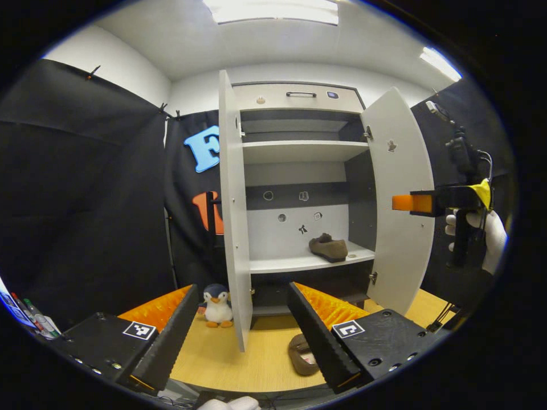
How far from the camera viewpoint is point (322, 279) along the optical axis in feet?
2.471

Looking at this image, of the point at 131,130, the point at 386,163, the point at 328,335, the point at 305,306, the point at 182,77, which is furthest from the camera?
the point at 182,77

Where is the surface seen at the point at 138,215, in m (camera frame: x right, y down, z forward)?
(-0.678, 0.061, 0.739)

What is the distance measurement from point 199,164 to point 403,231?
1105 mm

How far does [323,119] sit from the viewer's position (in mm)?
633

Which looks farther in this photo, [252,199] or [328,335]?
[252,199]

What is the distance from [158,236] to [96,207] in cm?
44.2

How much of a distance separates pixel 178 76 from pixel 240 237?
2054 mm

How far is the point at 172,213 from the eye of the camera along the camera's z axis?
38.23 inches

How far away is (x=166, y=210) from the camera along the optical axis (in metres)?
0.976

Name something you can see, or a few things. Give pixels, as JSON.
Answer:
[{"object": "table", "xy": [249, 364]}]

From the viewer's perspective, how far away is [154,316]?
7.6 cm

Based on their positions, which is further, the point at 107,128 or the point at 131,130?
the point at 131,130

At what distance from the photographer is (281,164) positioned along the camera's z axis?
2.655 ft

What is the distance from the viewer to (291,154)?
635mm

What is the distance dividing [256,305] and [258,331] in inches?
5.37

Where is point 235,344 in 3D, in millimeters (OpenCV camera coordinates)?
(-110, 554, 449)

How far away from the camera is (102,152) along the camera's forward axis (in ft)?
1.639
